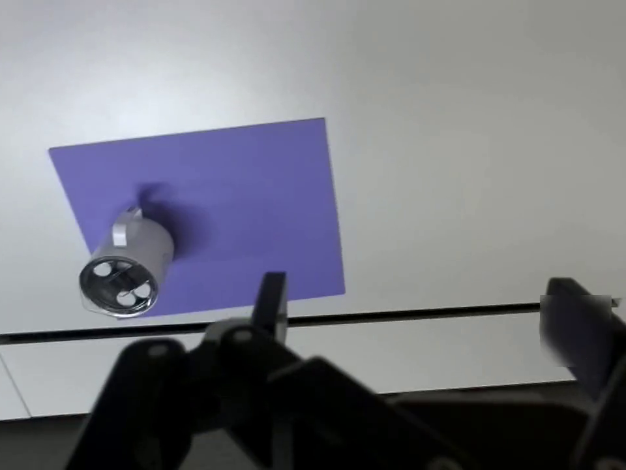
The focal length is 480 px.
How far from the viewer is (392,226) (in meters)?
0.627

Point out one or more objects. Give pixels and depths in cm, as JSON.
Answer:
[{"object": "mug", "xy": [150, 245], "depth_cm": 56.1}]

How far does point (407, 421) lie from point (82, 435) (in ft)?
0.184

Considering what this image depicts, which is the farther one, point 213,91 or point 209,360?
point 213,91

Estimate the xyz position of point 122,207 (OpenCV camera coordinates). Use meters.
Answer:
(-0.235, -0.033, 0.600)

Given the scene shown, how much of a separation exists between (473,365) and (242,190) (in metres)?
0.466

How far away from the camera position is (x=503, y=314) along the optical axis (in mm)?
712

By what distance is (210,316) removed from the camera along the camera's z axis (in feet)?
2.264

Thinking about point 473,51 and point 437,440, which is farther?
point 473,51

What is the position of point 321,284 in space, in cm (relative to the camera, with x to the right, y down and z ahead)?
(1.2, 7.0, 66.9)

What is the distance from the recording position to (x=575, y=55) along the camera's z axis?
1.735ft

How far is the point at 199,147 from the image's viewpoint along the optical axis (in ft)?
1.855

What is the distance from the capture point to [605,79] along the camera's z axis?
0.543 metres

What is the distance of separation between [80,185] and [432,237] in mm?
447

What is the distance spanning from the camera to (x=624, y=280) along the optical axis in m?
0.690

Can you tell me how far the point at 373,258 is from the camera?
2.133 feet

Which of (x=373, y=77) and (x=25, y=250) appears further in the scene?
(x=25, y=250)

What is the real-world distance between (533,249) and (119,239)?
53.3cm
